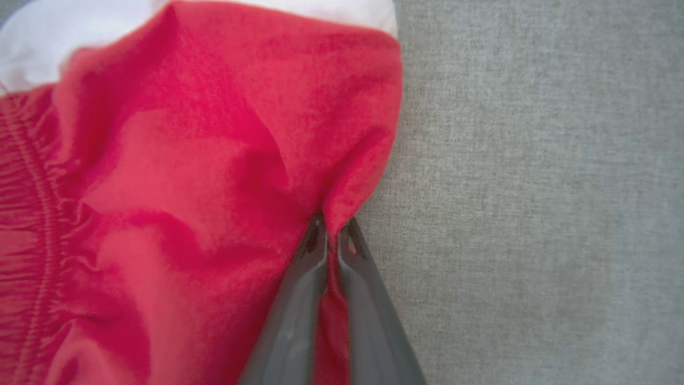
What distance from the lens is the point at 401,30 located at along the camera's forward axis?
3.70 inches

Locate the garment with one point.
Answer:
(187, 161)

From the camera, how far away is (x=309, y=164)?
88 mm

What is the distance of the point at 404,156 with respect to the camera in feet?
0.308

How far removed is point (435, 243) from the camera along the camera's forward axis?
0.308 ft

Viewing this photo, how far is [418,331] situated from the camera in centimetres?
9.7

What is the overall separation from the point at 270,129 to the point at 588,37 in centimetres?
11.5

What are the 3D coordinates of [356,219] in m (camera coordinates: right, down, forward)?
(0.006, 0.011, 0.096)

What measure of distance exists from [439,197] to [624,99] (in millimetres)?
72

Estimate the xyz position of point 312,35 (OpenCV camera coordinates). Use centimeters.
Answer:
(-0.9, -5.1, 8.6)

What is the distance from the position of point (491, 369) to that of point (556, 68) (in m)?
0.112

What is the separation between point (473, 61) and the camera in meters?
0.091

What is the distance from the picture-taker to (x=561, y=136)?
88mm

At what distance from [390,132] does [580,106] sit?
0.066 meters

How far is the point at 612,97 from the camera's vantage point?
0.085m
